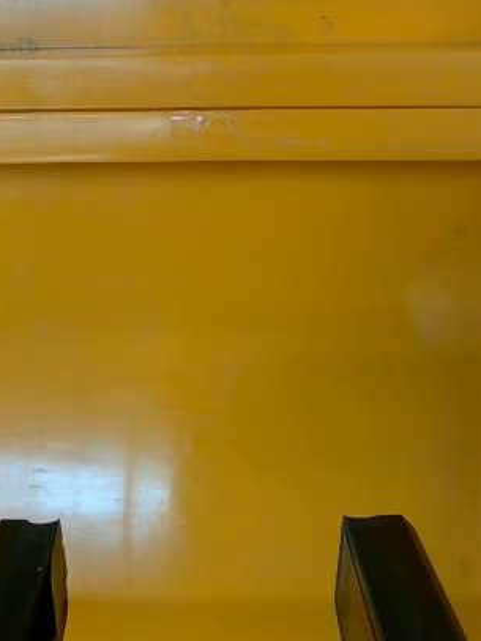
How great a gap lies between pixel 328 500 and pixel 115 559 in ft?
0.360

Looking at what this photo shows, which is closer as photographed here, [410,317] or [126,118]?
[126,118]

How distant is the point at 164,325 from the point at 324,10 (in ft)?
0.470

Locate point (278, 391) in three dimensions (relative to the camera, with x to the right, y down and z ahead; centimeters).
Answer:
(1.7, 3.1, 28.5)

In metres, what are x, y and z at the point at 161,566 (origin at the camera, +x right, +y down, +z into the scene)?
(-0.040, 0.121, 0.321)

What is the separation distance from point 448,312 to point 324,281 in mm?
56

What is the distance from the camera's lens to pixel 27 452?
0.295 metres

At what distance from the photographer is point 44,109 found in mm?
174

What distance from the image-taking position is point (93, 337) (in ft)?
0.894

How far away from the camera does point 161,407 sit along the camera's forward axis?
28.6 cm

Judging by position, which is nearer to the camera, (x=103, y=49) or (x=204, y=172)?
(x=103, y=49)

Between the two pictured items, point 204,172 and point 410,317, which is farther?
point 410,317

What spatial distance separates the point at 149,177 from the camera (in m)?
0.245

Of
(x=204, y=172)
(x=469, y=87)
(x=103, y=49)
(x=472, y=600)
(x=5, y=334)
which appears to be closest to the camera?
(x=469, y=87)

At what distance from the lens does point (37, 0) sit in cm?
21.7

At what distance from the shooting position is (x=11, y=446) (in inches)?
11.56

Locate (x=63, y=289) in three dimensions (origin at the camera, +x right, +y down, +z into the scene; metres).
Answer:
(-0.076, -0.014, 0.263)

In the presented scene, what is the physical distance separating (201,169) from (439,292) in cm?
11.4

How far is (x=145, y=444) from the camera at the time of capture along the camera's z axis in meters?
0.294

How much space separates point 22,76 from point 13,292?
0.380 feet

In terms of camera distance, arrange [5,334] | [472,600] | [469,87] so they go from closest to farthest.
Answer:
[469,87], [5,334], [472,600]

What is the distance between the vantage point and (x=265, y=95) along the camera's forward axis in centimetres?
17.4

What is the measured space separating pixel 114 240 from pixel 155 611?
197 millimetres
